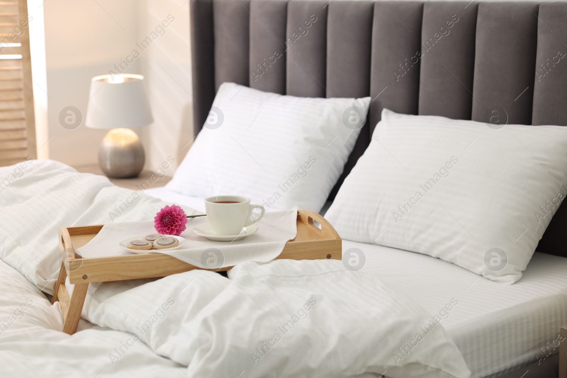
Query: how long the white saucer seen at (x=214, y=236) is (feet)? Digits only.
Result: 0.4
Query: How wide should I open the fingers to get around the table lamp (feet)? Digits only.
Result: 0.8
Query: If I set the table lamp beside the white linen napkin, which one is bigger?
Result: white linen napkin
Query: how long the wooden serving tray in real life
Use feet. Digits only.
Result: 1.7
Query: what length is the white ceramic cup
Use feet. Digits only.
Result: 0.4
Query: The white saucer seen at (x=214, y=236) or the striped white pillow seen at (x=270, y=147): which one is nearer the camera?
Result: white saucer
